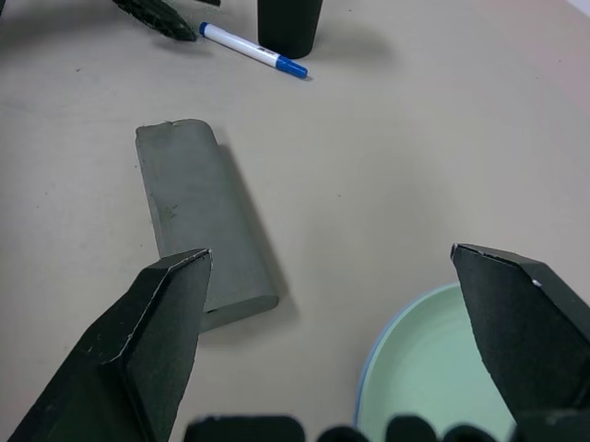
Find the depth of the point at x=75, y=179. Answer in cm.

It's about 25.2 cm away.

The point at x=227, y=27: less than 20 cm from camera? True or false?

False

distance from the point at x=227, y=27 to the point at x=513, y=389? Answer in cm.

About 39.9 cm, straight-line.

